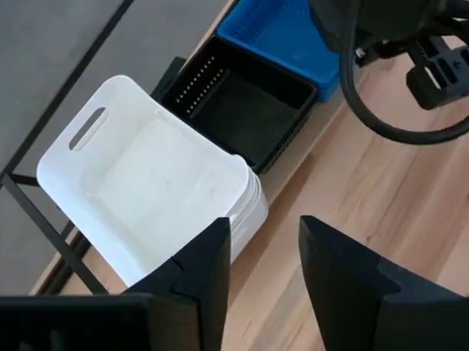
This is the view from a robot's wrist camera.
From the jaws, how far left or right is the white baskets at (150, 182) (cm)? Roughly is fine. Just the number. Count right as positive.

-11

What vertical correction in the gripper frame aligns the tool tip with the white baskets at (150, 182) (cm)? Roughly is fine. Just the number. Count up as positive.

-8

